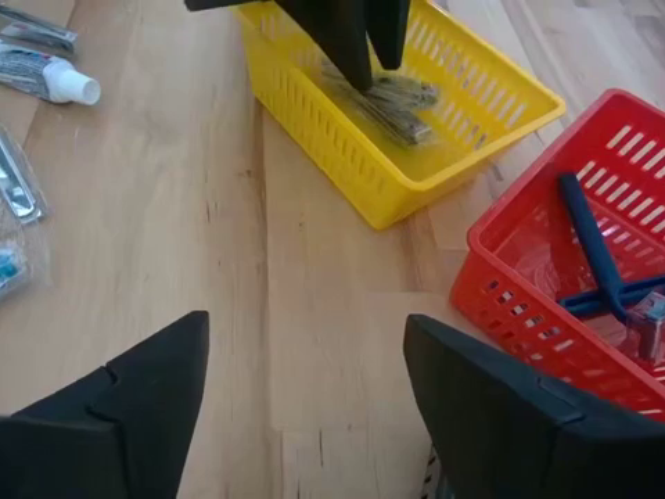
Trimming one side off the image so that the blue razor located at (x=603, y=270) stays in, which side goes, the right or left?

Left

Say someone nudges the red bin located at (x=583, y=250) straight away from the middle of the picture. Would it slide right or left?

Right

